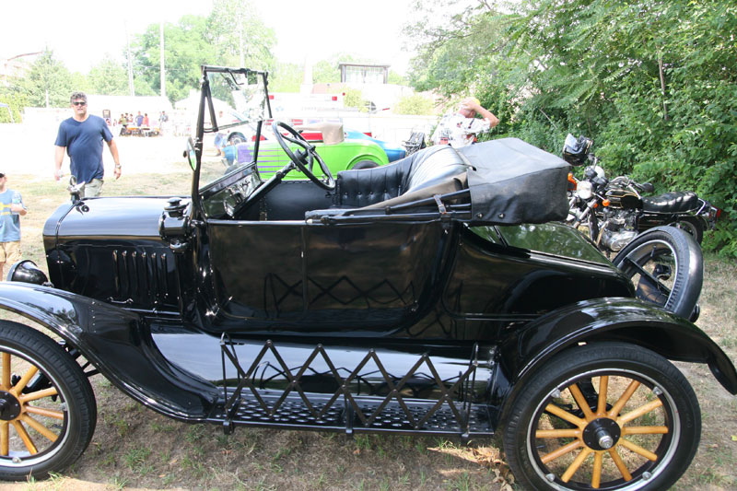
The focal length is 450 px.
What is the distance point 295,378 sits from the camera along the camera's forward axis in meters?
2.08

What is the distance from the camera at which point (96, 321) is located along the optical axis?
2062mm

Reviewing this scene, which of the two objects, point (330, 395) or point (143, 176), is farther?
point (143, 176)

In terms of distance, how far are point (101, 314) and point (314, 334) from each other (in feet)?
3.30

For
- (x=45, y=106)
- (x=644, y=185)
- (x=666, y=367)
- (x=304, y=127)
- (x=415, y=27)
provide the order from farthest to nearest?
(x=45, y=106)
(x=415, y=27)
(x=304, y=127)
(x=644, y=185)
(x=666, y=367)

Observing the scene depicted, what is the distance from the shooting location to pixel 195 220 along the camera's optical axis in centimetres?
222

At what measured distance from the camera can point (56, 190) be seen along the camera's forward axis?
28.5 ft

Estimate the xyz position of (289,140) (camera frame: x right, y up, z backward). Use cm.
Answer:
(-51, 68, -293)

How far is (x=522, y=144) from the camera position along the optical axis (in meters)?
2.47

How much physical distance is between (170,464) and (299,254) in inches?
49.4

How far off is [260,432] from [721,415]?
2719 millimetres

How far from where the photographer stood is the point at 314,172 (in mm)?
3410

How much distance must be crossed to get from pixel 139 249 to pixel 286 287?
2.96ft

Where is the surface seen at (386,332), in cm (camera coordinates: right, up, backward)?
(9, -44, -230)

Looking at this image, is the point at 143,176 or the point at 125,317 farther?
the point at 143,176

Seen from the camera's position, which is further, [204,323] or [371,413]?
[204,323]

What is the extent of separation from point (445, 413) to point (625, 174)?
579cm

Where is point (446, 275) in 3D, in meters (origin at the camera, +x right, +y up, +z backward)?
(0.37, -0.14, -2.13)

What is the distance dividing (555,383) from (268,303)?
1.37 metres

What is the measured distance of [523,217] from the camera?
1.90m

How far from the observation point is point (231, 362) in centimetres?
218

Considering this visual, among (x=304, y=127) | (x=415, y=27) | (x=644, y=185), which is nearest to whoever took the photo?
(x=644, y=185)

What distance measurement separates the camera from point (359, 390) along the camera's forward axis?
84.4 inches
